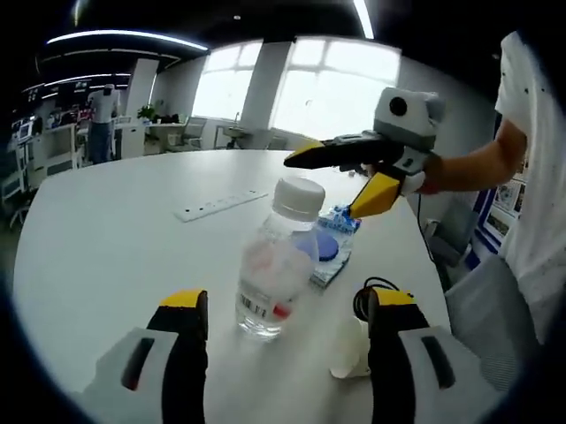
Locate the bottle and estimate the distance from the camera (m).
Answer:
(276,261), 0.119 m

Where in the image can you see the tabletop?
[106, 238]

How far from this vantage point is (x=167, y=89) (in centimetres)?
388.1

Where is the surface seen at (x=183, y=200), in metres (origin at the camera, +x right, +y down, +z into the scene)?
(-0.257, -0.025, 0.405)

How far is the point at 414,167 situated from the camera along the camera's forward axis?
0.141 metres

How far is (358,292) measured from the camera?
27.1cm

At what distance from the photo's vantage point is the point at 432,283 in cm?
32.8

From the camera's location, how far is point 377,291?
0.092 metres

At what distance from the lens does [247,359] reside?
145mm

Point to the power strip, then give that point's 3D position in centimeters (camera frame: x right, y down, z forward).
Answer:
[219,204], at (-16.7, -1.4, 43.4)

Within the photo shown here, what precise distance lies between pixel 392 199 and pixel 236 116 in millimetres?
3520

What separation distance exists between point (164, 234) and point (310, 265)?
28.1cm

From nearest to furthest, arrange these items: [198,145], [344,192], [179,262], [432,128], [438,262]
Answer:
1. [432,128]
2. [179,262]
3. [344,192]
4. [438,262]
5. [198,145]

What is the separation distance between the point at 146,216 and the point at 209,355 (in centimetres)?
30.1

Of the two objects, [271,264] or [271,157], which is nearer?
[271,264]

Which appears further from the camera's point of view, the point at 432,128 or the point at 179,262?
the point at 179,262

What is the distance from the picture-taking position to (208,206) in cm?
41.2

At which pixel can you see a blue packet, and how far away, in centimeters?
(329, 252), 34.9 centimeters

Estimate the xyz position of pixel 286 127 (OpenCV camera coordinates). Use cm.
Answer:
(-3.2, -130.7, 274.1)

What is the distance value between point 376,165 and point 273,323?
0.689ft

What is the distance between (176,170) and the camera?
0.572 metres

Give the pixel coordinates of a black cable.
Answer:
(358, 306)
